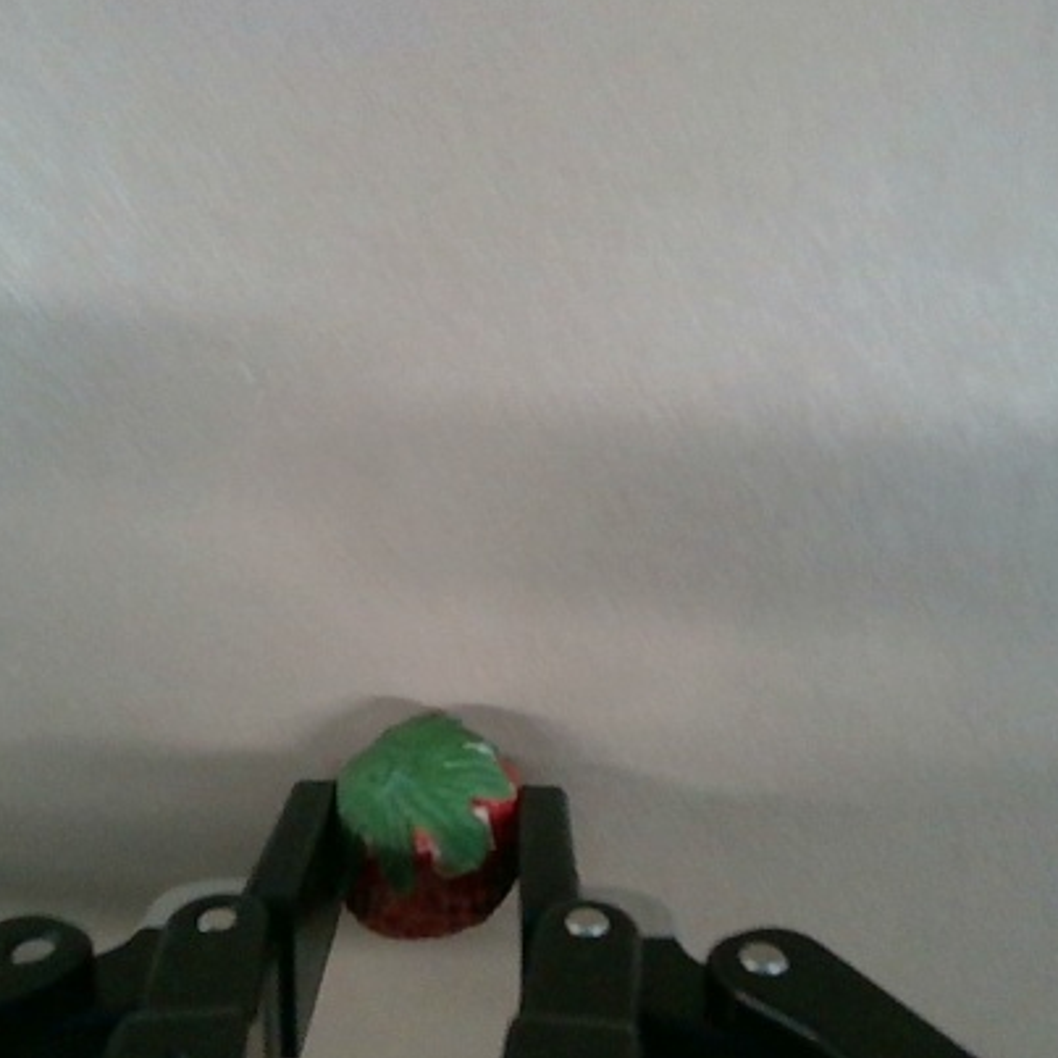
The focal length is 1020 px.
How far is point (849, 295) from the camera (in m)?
0.161
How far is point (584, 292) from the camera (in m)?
0.158
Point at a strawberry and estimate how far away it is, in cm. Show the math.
Pixel: (426, 802)
Endpoints: (427, 715), (427, 935)
Apparent span = 935 - 715 = 220 px
Physical span ≈ 3.2 cm
Depth = focal length × physical span / apparent span = 1020 × 3.2 / 220 = 14.8 cm
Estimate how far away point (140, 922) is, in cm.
16.5
